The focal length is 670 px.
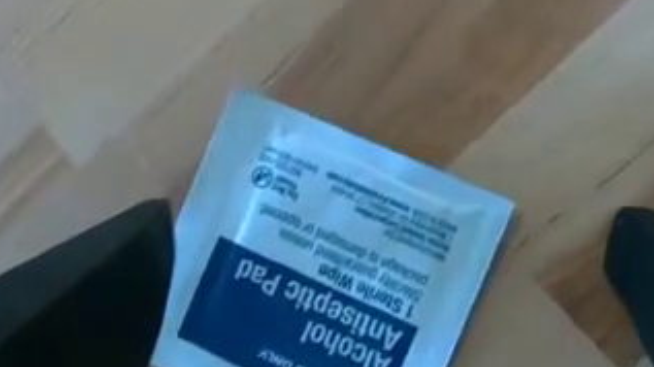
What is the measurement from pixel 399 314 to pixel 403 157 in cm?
2.6

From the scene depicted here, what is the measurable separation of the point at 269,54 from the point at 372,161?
0.026m

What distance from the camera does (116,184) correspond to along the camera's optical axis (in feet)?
0.396

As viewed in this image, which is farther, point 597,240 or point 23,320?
point 597,240

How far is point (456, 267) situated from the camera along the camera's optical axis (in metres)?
0.110

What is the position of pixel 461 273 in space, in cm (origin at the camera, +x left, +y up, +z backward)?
(-2.2, -1.4, -11.0)

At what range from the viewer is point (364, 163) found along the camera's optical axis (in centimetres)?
11.2

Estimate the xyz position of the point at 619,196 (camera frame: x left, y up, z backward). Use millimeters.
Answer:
(-48, -2, -107)

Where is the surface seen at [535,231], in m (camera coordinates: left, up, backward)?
(-0.034, -0.008, -0.109)

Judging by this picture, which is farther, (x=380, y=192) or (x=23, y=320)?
(x=380, y=192)

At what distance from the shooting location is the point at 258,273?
0.375 feet

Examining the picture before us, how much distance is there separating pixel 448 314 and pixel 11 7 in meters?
0.097

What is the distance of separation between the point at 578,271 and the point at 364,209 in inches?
1.42

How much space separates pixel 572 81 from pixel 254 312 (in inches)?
2.57

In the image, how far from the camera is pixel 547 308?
10.9cm

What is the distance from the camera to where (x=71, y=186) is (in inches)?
4.80

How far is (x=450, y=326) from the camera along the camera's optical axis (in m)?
0.110

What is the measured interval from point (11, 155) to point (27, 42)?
0.069 feet

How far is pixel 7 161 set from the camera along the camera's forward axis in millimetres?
124

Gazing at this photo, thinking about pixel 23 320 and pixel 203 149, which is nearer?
pixel 23 320

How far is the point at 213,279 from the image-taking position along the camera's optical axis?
115mm
